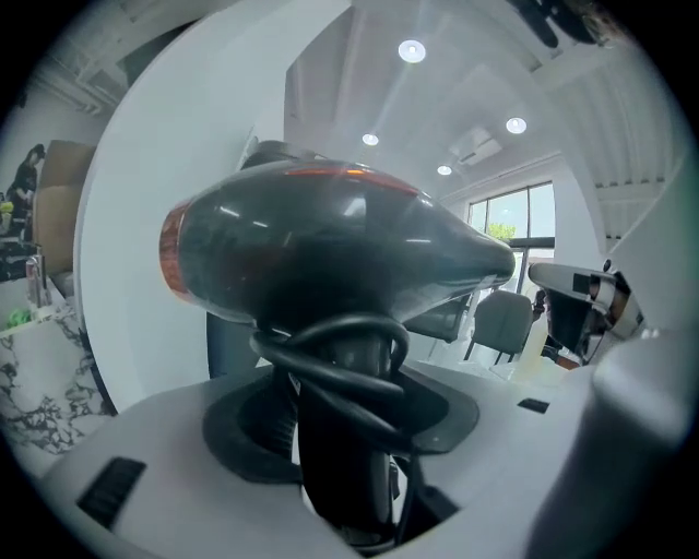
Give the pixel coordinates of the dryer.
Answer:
[328, 250]

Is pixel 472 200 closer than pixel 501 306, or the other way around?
pixel 501 306

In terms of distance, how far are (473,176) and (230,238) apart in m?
7.67

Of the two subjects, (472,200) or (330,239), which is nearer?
(330,239)

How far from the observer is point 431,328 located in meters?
1.02

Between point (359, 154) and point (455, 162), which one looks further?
point (359, 154)

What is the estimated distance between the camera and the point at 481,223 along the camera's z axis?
17.510 ft

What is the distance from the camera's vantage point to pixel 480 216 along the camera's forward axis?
5.42m

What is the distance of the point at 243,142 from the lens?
3.620 feet

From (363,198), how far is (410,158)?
298.00 inches

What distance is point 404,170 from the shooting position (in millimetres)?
5994

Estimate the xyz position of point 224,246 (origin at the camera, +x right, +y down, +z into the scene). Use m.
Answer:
(-0.059, -0.016, 0.066)

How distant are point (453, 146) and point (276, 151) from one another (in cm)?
660.8

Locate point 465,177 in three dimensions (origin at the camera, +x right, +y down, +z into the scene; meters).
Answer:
(4.483, -3.924, 4.952)

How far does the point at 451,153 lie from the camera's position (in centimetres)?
434.3

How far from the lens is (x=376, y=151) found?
564.3 centimetres

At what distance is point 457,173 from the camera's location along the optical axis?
500.0 centimetres

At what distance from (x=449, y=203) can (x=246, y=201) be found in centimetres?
850.5
